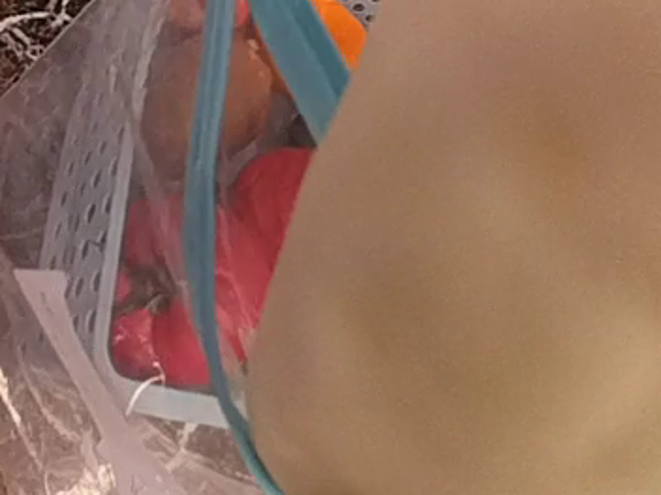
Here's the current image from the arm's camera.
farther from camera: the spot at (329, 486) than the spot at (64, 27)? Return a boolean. false
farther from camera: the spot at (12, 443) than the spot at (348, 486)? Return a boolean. true
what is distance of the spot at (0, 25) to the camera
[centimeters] 26.9 centimeters
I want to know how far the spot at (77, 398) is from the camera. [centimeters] 24.8 centimeters
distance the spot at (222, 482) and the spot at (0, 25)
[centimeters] 23.6 centimeters
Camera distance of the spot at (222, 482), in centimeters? 26.2 centimeters
